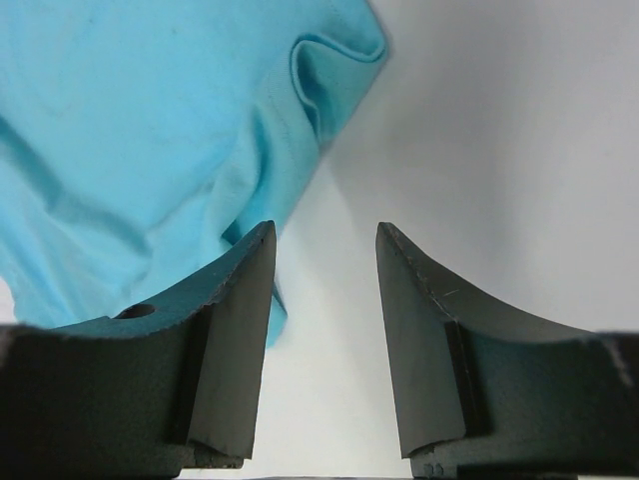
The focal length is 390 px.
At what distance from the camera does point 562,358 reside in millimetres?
38

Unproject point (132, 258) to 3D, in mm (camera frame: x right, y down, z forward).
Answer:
(-141, 12, 286)

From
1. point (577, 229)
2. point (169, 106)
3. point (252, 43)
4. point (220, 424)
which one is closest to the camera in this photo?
point (220, 424)

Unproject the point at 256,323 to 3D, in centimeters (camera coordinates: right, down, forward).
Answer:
(-1.9, 2.3, 11.1)

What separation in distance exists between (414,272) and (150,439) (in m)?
0.065

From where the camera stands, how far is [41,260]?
1.223ft

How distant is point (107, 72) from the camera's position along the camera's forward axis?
0.784ft

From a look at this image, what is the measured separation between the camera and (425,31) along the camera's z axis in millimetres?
138

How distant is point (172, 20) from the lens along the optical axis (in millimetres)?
198

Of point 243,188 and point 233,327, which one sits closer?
point 233,327

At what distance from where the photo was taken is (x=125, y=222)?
0.278 m

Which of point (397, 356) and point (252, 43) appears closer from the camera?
point (397, 356)

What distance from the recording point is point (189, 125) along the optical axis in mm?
213

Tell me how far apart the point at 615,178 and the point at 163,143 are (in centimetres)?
22.0

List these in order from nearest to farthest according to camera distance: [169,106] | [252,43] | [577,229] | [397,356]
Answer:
[397,356] → [577,229] → [252,43] → [169,106]

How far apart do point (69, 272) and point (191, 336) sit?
35.2 cm

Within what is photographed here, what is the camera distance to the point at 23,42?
27.8 centimetres

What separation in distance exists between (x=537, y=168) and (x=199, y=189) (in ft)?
0.557

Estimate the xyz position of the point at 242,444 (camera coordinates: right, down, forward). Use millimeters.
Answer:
(-22, 54, 103)

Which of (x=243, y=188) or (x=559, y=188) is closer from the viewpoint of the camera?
(x=559, y=188)

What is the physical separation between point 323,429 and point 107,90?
0.811ft

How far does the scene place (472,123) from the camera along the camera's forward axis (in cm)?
13.9

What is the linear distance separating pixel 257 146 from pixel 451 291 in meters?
0.118
